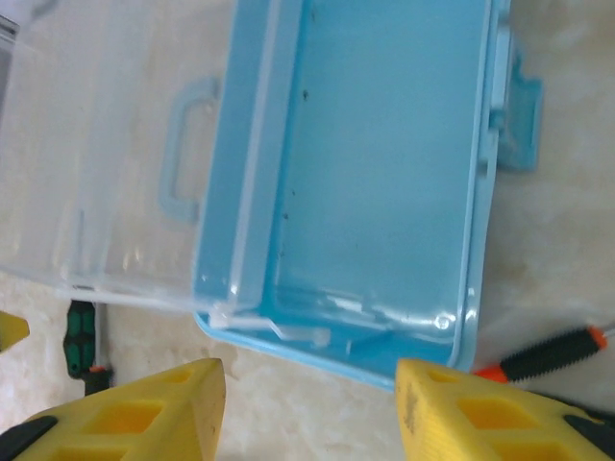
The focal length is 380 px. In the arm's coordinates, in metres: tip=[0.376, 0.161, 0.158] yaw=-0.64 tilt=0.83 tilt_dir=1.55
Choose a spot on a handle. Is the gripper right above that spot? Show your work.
Handle: at (183, 210)
Going straight down, the gripper lands at: (443, 338)
Gap right in the image ≈ -0.220 m
Gap up in the image ≈ 0.104 m
Image right, in the arm's axes = (cos(yaw), sin(yaw)) = (cos(-0.64), sin(-0.64)) = (0.802, -0.597)
Image up, in the arm's axes = (-sin(yaw), cos(yaw)) = (0.597, 0.802)
Move = gap right × image right + gap up × image up = -0.220 × (0.802, -0.597) + 0.104 × (0.597, 0.802) = (-0.114, 0.215) m
Goal = tip + move = (0.376, 0.161) + (-0.114, 0.215) = (0.262, 0.376) m
Distance to move = √((-0.114)² + 0.215²) = 0.243 m
Lined up (within 0.02 m)? 0.243 ≥ 0.02, so no
